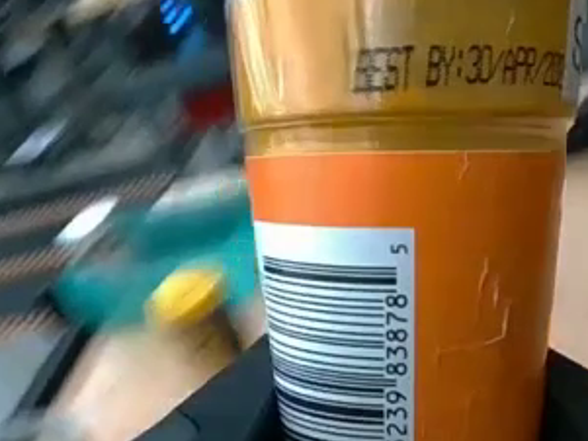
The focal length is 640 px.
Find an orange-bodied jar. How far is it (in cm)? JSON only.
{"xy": [407, 8], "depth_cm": 6.2}
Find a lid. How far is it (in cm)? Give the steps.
Location: (190, 291)
Edges: (151, 296), (225, 296)
Apparent span = 225 - 151 = 74 px
Physical span: about 5.0 cm
Distance = focal length * physical span / apparent span = 640 * 5.0 / 74 = 43.2 cm
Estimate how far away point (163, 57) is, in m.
2.380
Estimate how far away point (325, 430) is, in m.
0.073
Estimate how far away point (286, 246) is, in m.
0.072
